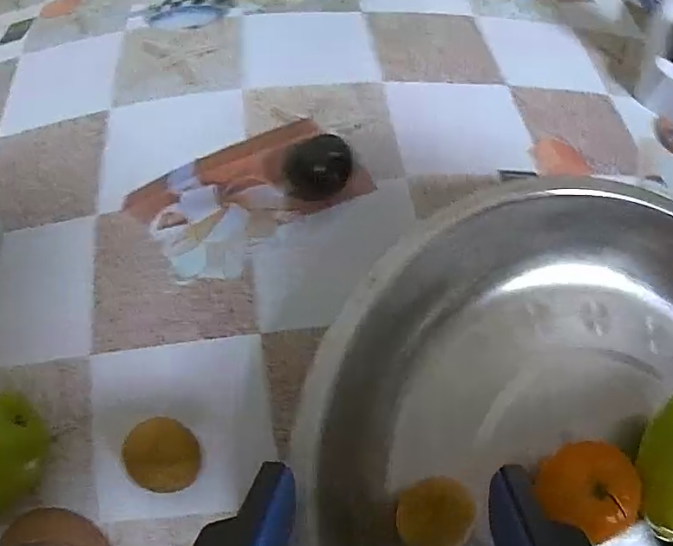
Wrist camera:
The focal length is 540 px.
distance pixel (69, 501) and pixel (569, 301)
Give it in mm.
208mm
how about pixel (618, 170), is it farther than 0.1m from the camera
yep
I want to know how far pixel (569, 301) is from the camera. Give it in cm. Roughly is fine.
20cm
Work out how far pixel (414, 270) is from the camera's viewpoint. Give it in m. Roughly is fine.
0.17m
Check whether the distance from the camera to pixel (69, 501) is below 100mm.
nope
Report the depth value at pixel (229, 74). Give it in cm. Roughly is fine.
25cm
